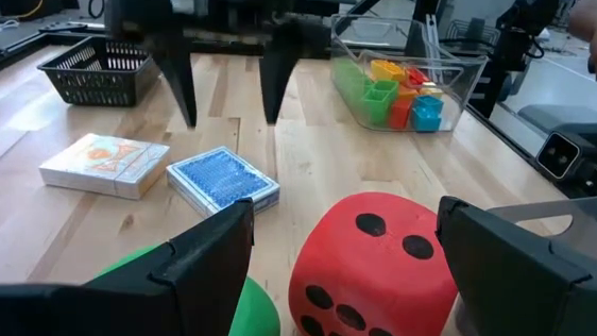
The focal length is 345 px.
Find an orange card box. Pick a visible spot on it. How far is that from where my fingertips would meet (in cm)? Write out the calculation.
Where the fingertips would meet: at (349, 210), depth ≈ 11.0 cm
Orange card box: at (105, 164), depth ≈ 31.7 cm
Ahead = object depth − fingertip depth = 31.7 − 11.0 = 20.7 cm
Right of the fingertips ≈ -20.7 cm
Down from the fingertips ≈ -0.7 cm
Total distance = √(ahead² + right² + down²) = √(20.7² + (-20.7)² + (-0.7)²) = 29.3 cm
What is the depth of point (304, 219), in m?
0.31
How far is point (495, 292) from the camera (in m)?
0.08
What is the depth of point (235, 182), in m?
0.31
